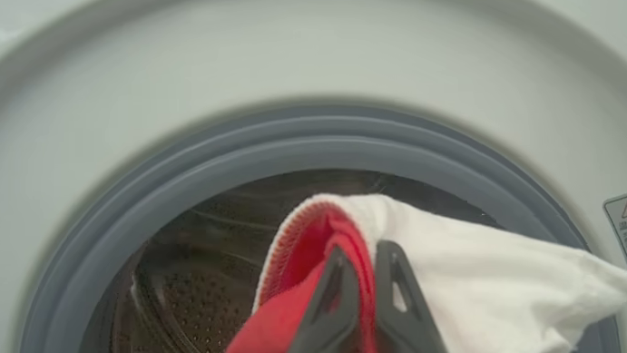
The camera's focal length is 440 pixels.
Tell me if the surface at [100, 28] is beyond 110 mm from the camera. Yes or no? Yes
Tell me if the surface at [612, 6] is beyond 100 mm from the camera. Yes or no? Yes
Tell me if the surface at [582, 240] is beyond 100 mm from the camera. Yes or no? Yes
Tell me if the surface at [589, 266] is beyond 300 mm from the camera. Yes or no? No
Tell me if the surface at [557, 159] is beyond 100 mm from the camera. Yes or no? Yes
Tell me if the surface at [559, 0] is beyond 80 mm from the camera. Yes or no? Yes
